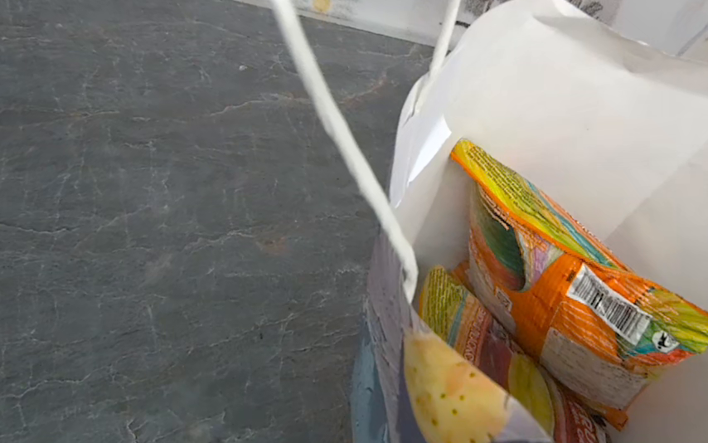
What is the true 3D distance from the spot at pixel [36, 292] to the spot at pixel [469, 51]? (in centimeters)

The segment joining the spot at pixel [36, 292] and the spot at pixel [469, 51] has a length of 31.3 cm.

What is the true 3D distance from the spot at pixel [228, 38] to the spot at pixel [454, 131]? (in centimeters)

The segment joining the spot at pixel [228, 38] and the spot at pixel [454, 131] has a length of 36.5 cm.

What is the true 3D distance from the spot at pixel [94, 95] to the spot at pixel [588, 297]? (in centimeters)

The segment joining the spot at pixel [94, 95] and the spot at pixel [588, 297] has a length of 40.9 cm.

